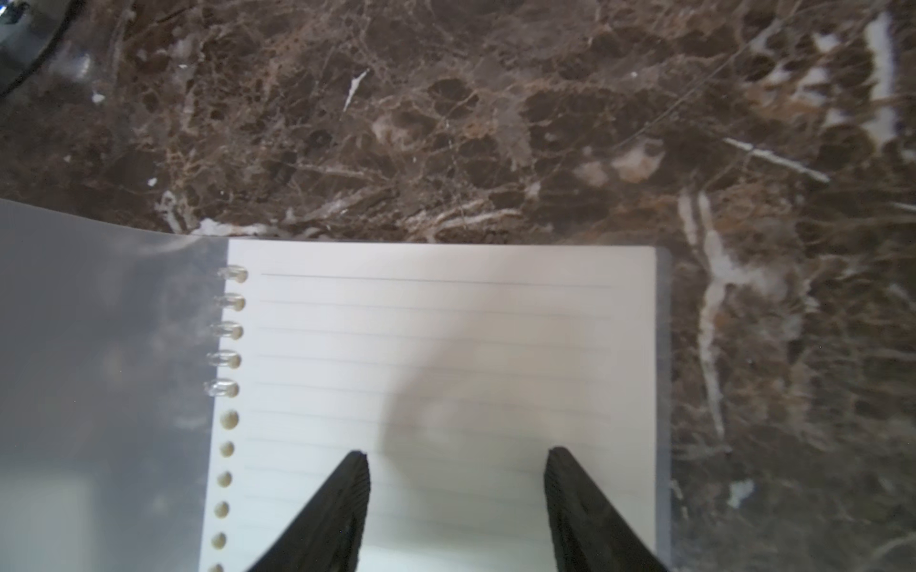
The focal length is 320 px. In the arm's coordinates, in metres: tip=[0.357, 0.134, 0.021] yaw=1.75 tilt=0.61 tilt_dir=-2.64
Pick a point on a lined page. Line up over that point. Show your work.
Lined page: pixel (446, 358)
Where the gripper would land: (465, 451)
Gap right in the image ≈ -0.007 m
Gap up in the image ≈ 0.029 m
Image right, in the arm's axes = (cos(yaw), sin(yaw)) = (cos(1.75), sin(1.75)) = (-0.178, 0.984)
Image up, in the arm's axes = (-sin(yaw), cos(yaw)) = (-0.984, -0.178)
Move = gap right * image right + gap up * image up = -0.007 * (-0.178, 0.984) + 0.029 * (-0.984, -0.178) = (-0.027, -0.012) m
New position = tip + move = (0.357, 0.134) + (-0.027, -0.012) = (0.330, 0.122) m
Distance to move = sqrt((-0.027)^2 + (-0.012)^2) = 0.030 m
Lined up already (within 0.02 m)? 0.030 >= 0.02, so no
